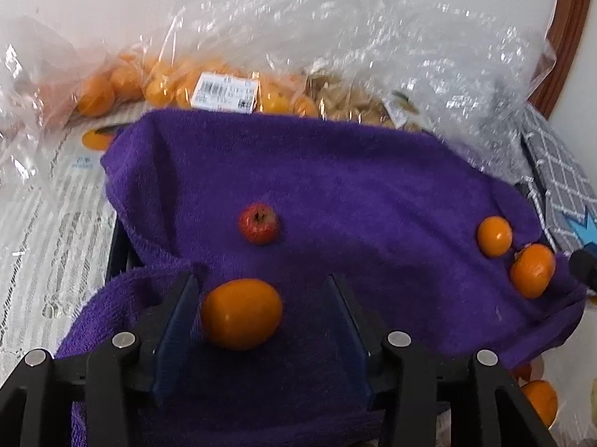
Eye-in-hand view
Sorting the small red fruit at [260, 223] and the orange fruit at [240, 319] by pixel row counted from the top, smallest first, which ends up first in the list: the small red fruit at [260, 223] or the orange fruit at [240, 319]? The small red fruit.
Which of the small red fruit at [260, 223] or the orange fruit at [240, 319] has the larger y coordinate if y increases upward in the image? The small red fruit.
